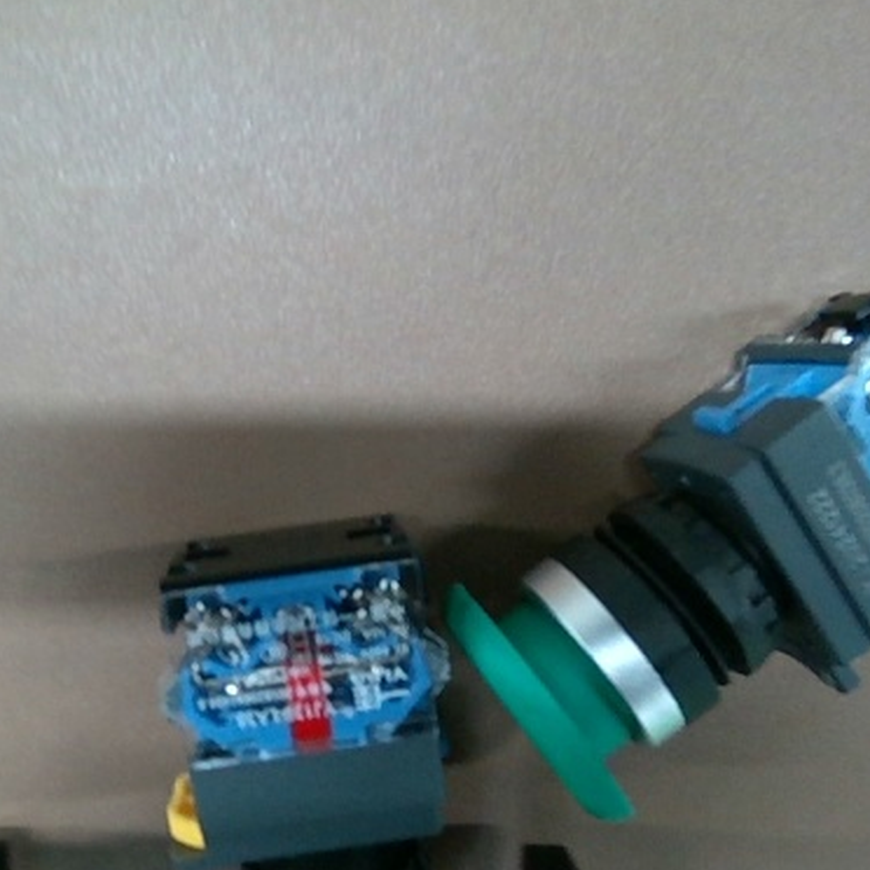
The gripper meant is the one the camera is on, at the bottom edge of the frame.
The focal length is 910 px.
Query: Is the green-capped button at 761,562 on the left or right of the gripper as seen in the photo? Answer in a sentence.
Result: Relative to the gripper, the green-capped button at 761,562 is on the right.
Query: how much do we translate the arm in the plane at right angles to the fingers to target the red-capped button at 309,749
Answer in a sentence.
Result: Centering the claw on the red-capped button at 309,749 means moving it 0.9 centimetres to the right and 3.8 centimetres up.
Query: Along the gripper's own up/down axis, how far is the green-capped button at 761,562 from the gripper's pointing line? Answer in a sentence.
Result: In the eye-in-hand camera, the up/down gap between the gripper's aim and the green-capped button at 761,562 is 6.2 centimetres up.
